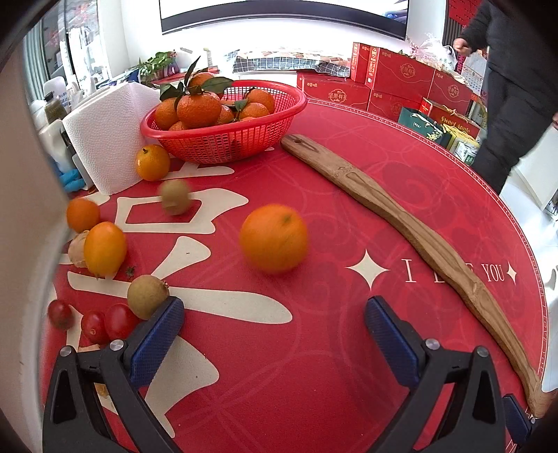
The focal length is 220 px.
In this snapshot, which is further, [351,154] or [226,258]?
[351,154]

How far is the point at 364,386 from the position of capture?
0.282 ft

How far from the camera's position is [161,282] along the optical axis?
105 mm

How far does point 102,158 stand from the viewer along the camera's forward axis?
0.142 meters

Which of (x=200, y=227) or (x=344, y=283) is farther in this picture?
(x=200, y=227)

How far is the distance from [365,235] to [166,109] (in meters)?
0.214

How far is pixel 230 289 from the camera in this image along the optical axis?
12.0 cm

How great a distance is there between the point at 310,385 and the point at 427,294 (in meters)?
0.096

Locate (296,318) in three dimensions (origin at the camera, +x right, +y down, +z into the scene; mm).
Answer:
(12, 44, 111)

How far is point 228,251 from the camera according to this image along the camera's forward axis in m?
0.136

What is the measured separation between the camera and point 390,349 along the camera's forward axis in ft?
0.249

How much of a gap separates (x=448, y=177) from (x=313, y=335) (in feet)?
0.831

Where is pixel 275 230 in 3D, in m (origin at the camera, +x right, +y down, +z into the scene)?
(0.001, -0.004, 0.104)

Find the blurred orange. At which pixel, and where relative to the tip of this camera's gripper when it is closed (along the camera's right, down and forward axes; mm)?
(274, 238), offset (0, -35, -27)

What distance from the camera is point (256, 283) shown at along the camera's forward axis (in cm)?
12.3

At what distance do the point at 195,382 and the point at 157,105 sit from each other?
0.264 meters

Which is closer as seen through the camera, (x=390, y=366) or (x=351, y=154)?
(x=390, y=366)

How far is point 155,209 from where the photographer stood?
15.8cm
